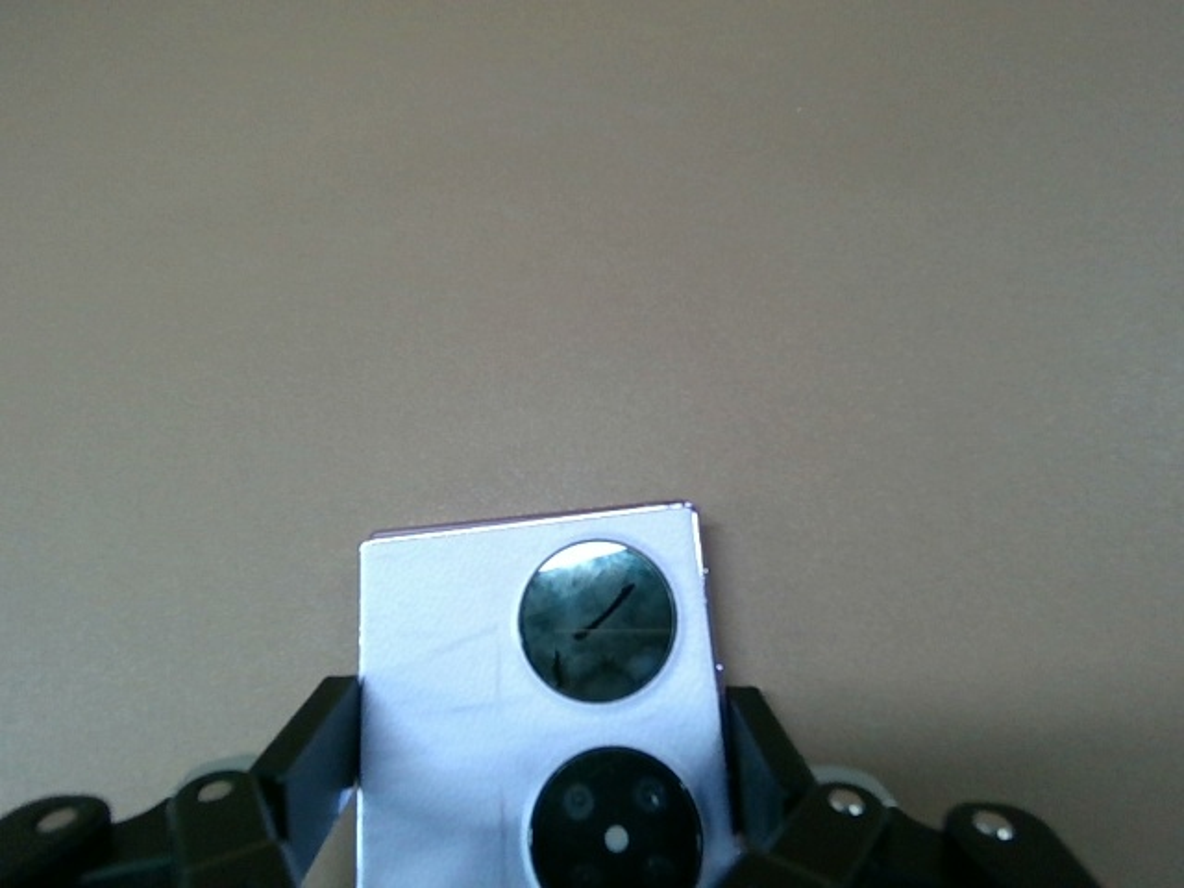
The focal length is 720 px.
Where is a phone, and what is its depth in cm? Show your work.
Location: (541, 670)
Edge pixels: (363, 694), (720, 694)
Size in pixels = 720 - 363 = 357 px
Actual size: about 7.3 cm
Distance from the camera = focal length * actual size / size in pixels = 720 * 7.3 / 357 = 14.7 cm
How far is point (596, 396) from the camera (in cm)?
18.0
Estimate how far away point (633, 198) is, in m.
0.20
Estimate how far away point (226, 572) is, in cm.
17.8
